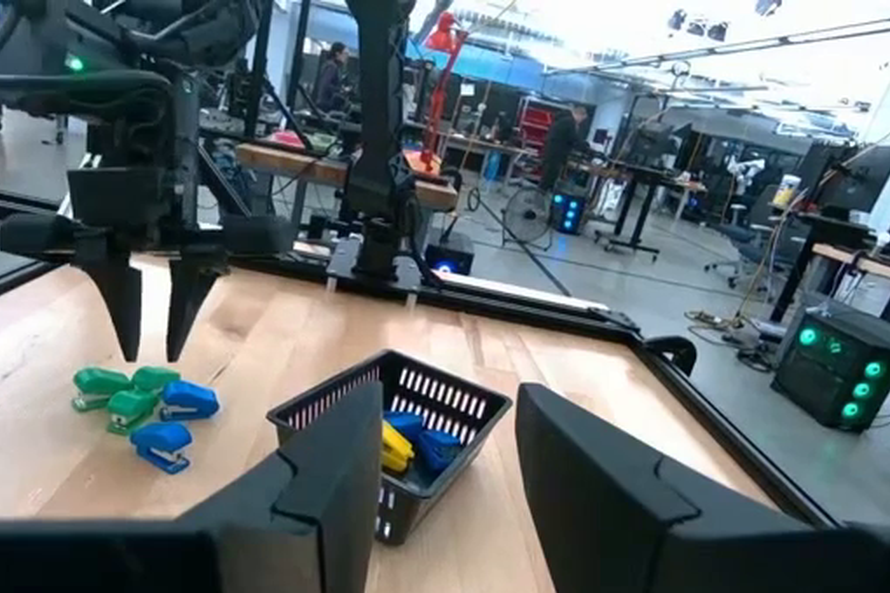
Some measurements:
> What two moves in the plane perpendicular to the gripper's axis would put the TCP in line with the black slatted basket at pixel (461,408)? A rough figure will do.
0.03 m right, then 0.17 m down.
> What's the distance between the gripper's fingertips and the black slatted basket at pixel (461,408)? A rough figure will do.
Approximately 0.34 m.
